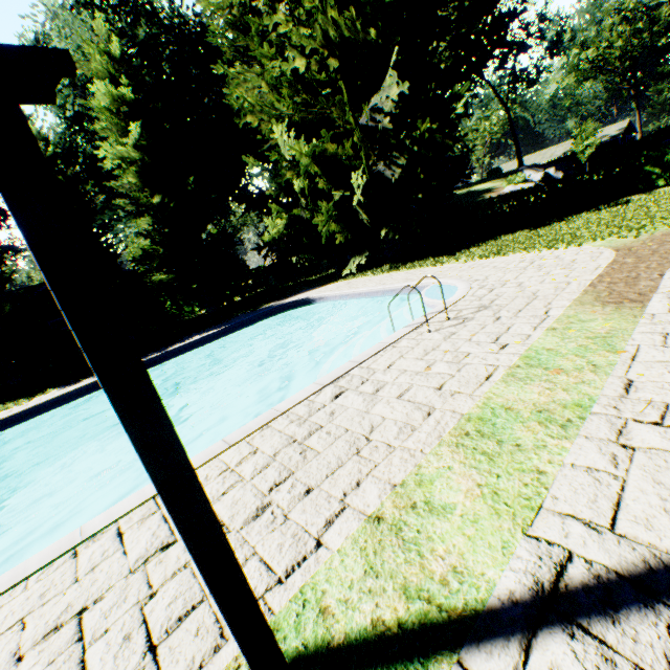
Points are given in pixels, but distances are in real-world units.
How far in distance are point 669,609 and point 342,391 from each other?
3.76 metres

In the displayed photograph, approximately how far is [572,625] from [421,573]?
791mm

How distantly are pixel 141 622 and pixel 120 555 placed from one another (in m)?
0.93

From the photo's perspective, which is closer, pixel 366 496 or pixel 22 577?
pixel 366 496

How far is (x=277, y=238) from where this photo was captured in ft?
63.3

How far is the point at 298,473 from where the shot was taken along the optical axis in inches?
136

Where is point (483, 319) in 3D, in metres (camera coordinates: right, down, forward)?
(2.72, -0.28, 6.16)

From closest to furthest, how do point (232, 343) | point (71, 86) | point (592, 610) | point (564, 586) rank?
point (592, 610) < point (564, 586) < point (232, 343) < point (71, 86)

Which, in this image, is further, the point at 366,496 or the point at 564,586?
the point at 366,496

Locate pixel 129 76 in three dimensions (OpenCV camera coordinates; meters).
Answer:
(-11.88, -14.90, 19.34)

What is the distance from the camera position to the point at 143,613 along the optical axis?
2.45 meters

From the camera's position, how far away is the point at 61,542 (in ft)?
11.4

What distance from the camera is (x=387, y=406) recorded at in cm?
421

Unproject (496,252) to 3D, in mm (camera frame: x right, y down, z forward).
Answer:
(5831, -2963, 12078)

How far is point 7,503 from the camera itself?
1034 cm

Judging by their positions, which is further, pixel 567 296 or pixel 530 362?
pixel 567 296

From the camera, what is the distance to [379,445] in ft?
11.5

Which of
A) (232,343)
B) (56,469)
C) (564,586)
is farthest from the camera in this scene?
(232,343)

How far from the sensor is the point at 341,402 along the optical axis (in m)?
4.69

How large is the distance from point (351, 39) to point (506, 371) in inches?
731

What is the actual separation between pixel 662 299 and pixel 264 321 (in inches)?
533

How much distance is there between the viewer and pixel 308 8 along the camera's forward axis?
15.6 m

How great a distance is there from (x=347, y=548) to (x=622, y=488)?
1.95 m
